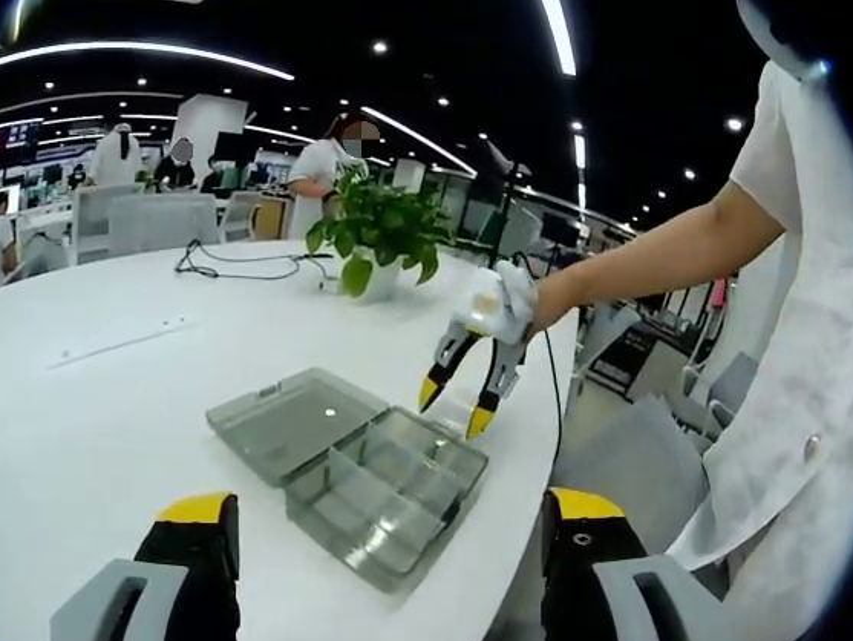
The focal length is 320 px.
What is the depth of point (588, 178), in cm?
377.9
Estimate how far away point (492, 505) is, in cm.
29.5
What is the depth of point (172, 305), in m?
0.522
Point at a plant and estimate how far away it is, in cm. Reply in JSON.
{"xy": [398, 224], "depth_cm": 64.5}
